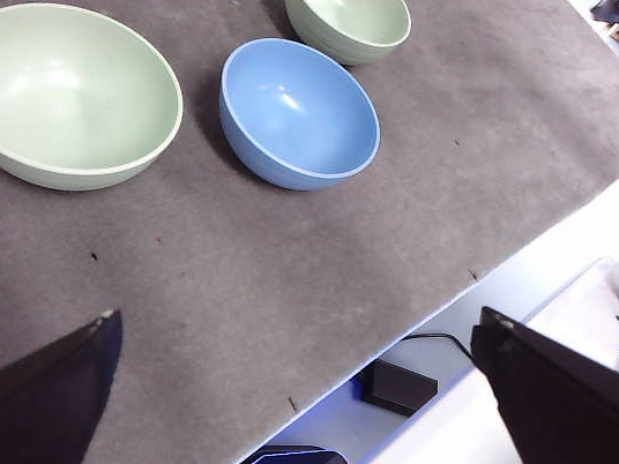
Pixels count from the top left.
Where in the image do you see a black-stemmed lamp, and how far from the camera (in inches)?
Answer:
I can't see the black-stemmed lamp here.
Which of the point at (498, 343) and the blue bowl is the camera farther from?
Answer:
the blue bowl
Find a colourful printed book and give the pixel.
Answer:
I'd need a view that shows the colourful printed book, and this one doesn't.
